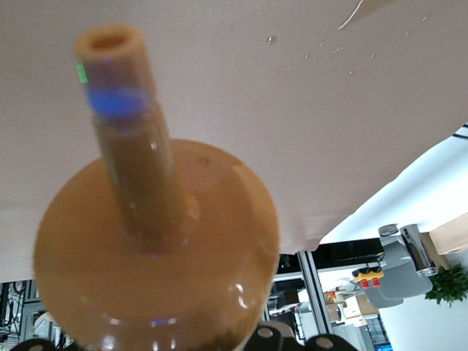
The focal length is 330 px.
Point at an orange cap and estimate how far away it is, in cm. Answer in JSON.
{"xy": [160, 267], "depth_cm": 9.7}
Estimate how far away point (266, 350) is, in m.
0.105
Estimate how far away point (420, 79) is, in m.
0.456
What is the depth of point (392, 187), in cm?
83.7
